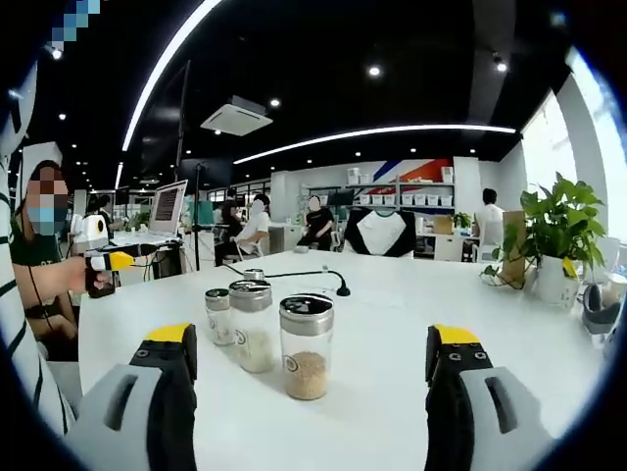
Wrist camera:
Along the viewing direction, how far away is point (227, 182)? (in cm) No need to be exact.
209
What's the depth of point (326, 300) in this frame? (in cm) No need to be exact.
20
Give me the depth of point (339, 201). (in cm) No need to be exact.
399
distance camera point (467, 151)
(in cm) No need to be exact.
359
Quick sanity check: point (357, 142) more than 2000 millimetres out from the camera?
Yep
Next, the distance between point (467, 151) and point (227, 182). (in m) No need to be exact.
5.09
